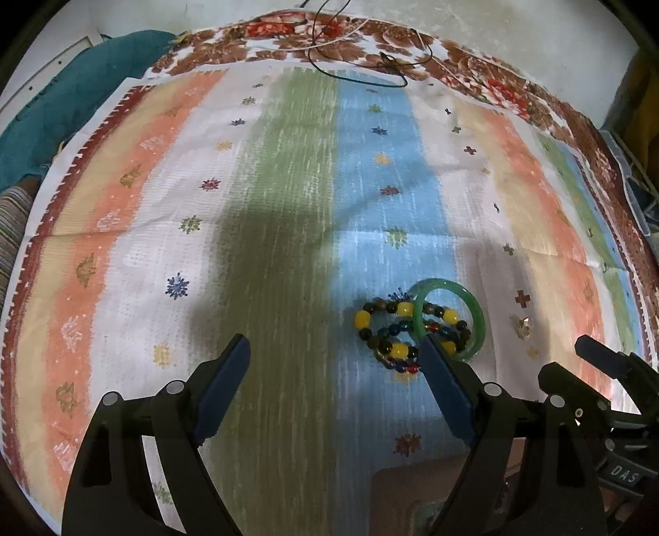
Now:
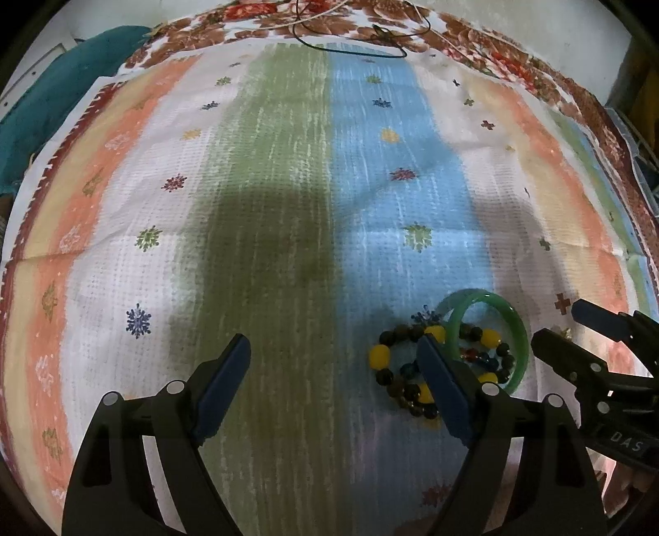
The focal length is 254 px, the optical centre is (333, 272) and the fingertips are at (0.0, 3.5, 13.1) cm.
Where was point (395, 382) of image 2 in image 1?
[373, 338]
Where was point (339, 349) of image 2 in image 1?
[333, 313]
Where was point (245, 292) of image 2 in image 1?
[266, 269]
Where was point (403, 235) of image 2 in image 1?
[385, 235]
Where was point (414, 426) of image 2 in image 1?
[388, 378]
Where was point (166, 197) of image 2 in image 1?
[204, 194]
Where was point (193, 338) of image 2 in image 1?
[224, 299]
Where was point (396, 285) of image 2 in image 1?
[378, 271]
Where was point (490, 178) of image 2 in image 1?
[462, 195]
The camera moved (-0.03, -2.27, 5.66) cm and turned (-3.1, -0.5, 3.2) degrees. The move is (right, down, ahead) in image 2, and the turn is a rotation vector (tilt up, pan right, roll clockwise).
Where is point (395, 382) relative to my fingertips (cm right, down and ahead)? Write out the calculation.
In image 1: (373, 338)
Lens distortion: too large to triangulate
Depth by eye: about 12.6 cm
Right of the camera: about 3.4 cm
Down from the camera: about 6.0 cm
Offset = (right, down, depth) - fingertips = (3.4, 6.0, 12.6) - (0.0, 3.5, 13.1) = (3.4, 2.5, -0.5) cm
Would closing now pinch that exact spot? no
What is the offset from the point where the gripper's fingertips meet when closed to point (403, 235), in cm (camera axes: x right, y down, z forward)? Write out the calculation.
In image 1: (385, 235)
Lens distortion: small
With the camera's turn undone = (385, 235) rotated by (3.1, 0.5, -3.2) degrees = (385, 218)
Disparity in x = 385 - 403 = -18 px
Pixels from centre = 385 - 333 = 52 px
Depth = (focal length * move right - pixels from centre * move ahead) / disparity = (254 * (-0.03) - 52 * 5.66) / (-18) = (-7.62 - 294.32) / (-18) = -301.94 / (-18) = 16.8 cm
Right of the camera: about 4.8 cm
Down from the camera: about -2.5 cm
Offset = (right, down, depth) - fingertips = (4.8, -2.5, 16.8) - (0.0, 3.5, 13.1) = (4.8, -6.0, 3.7) cm
Would closing now pinch that exact spot? no
